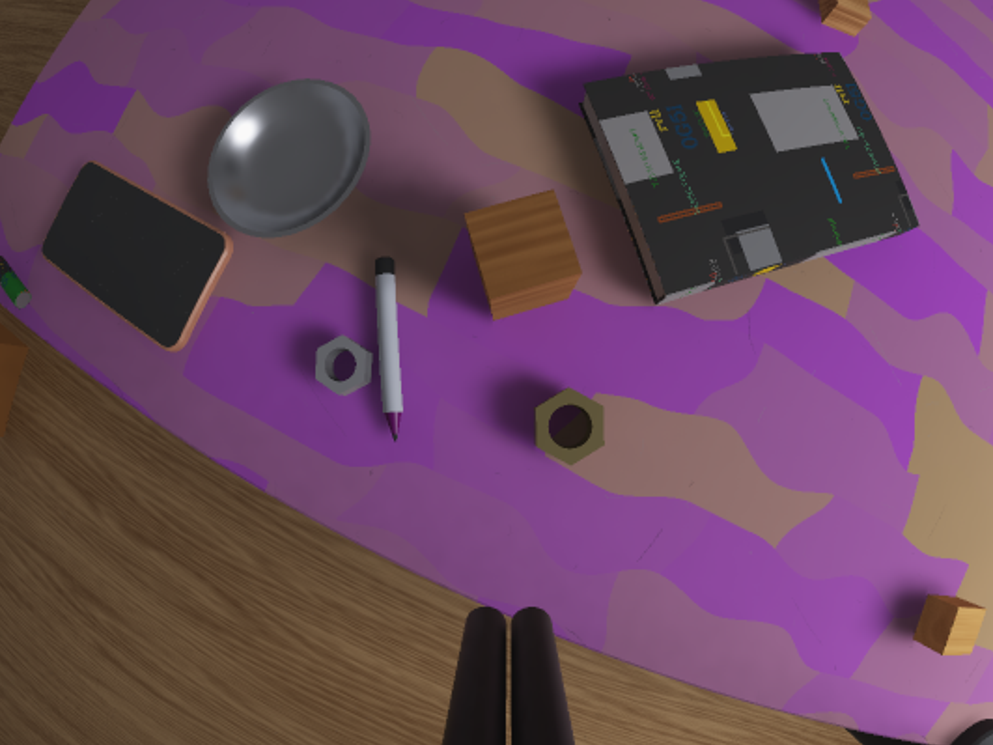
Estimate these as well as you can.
### Required end-effector translation to the pen? Use m.
Should be 0.059 meters to the left, 0.085 meters up and 0.141 meters forward.

### Where is the cube at (949, 624) vertically relative to where my hand is pointing, in the wrist camera image? Use m.
The cube at (949, 624) is 0.085 meters down.

### Compute the x-y correction (tool frame, no approach) needed to point the gripper at the phone. Use m.
0.221 meters to the left and 0.141 meters up, then it's aligned.

### How far vertically does the bowl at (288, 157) sit from the gripper's forward line, in the gripper's own frame? Use m.
0.192 meters up.

### how far left or right do the fingers have to go to be in line with the nut at (329, 359)
Use m.
Close to 0.090 meters to the left.

### Along the gripper's axis, how far is the bowl ahead of the jaws? Use m.
Approx. 0.149 meters.

### The gripper needs to line up with the nut at (592, 426); what side-to-side move does that take? Use m.
0.039 meters to the right, approximately.

### how far in front of the tool tip is the cube at (949, 624), along the approach
Use m.
The cube at (949, 624) is 0.119 meters ahead.

